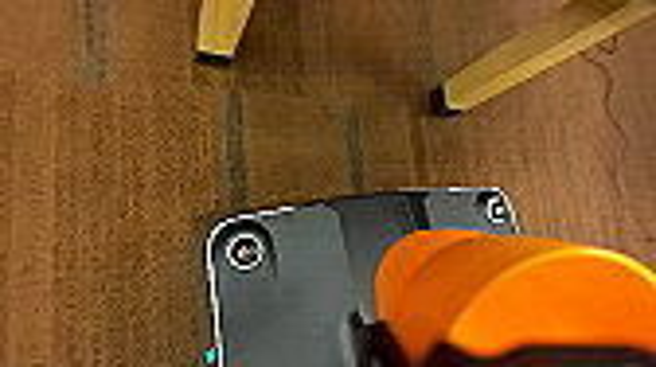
Q: Roughly how far is the point at <544, 326> from the point at <283, 134> in the actual scene, in centimetres? Roughly is fine.
A: 82
Q: distance camera the point at <283, 134>
[centimetres] Roughly is fine.
A: 91
Q: Judge whether the point at <525, 255> lies more than 20 centimeters away from the camera. Yes or no?
A: no
